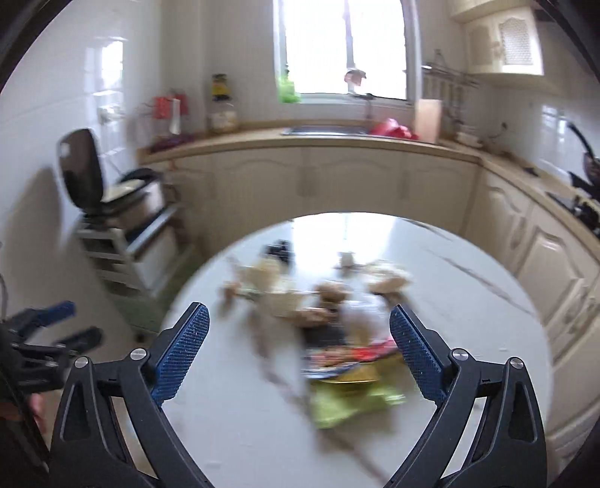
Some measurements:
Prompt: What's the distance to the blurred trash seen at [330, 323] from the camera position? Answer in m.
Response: Maybe 0.250 m.

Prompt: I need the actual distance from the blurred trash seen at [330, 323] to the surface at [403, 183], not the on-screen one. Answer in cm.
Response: It comes to 85.8 cm.

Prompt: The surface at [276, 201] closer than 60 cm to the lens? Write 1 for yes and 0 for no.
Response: 0

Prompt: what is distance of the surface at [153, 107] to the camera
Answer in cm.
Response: Depth: 88.1 cm.

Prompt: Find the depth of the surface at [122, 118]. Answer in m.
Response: It's about 0.748 m away.

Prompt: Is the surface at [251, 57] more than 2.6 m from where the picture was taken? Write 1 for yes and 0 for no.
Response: 0

